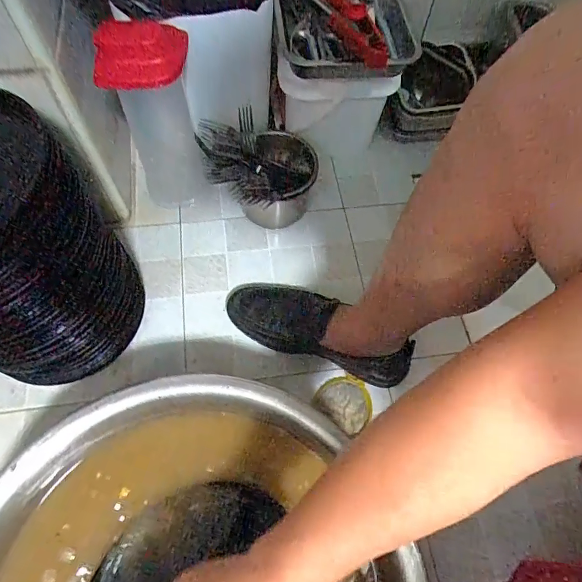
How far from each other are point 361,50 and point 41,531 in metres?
0.734

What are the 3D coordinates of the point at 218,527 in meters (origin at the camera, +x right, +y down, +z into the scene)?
(-0.078, 0.255, 0.456)

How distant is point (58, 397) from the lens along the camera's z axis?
1.999 feet

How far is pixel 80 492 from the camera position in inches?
18.35

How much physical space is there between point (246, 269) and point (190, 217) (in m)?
0.145

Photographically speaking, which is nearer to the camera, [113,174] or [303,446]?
[303,446]

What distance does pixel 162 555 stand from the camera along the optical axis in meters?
0.442

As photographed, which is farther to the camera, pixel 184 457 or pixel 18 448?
pixel 18 448

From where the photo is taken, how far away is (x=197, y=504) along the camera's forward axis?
467 mm

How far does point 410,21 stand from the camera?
0.717 m

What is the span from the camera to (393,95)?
0.737 metres

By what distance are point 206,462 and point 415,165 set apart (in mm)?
761

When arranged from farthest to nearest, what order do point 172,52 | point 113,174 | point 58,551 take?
point 113,174, point 172,52, point 58,551

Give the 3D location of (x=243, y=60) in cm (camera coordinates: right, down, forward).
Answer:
(-7.3, -35.9, 66.0)

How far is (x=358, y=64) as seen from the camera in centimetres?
63.0

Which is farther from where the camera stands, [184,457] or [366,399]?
[366,399]

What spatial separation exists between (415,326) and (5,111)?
1.781 ft

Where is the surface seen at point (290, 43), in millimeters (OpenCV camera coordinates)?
(-1, -380, 651)

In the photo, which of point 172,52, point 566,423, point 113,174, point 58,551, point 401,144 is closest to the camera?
point 566,423

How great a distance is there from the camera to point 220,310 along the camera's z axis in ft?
2.227

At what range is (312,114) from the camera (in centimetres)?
77.2

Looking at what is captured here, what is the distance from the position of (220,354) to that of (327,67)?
1.506 feet

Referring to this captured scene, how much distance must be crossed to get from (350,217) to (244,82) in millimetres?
299
